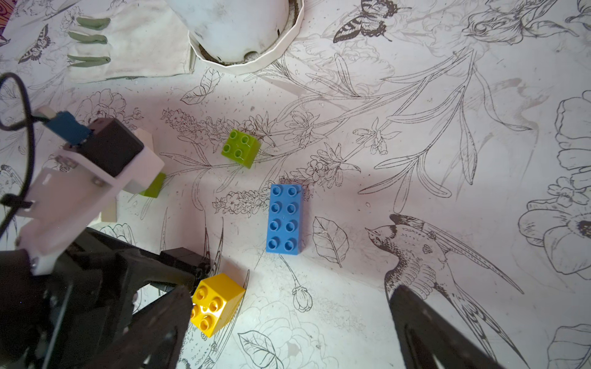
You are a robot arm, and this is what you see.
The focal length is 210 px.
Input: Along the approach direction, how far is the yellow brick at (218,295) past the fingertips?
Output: ~0.059 m
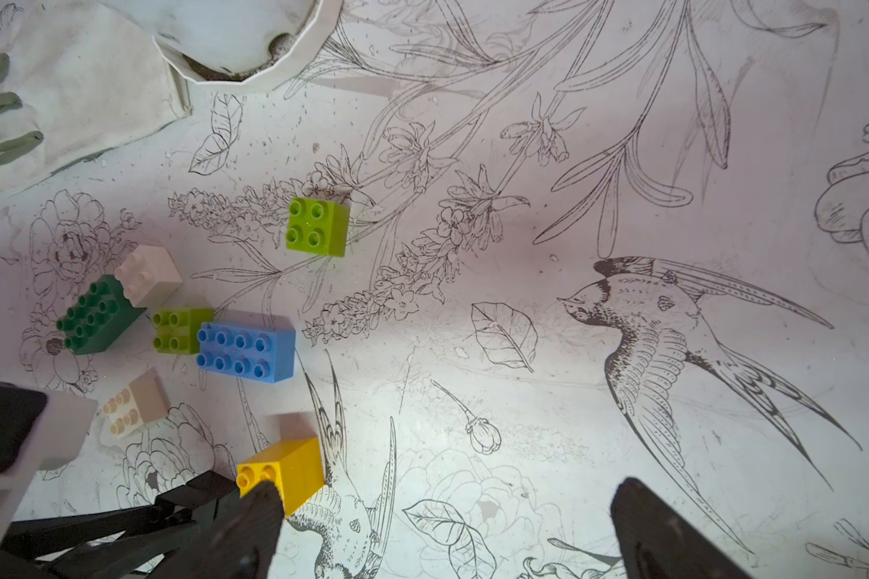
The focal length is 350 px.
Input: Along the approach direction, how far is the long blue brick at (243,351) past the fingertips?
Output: ~0.133 m
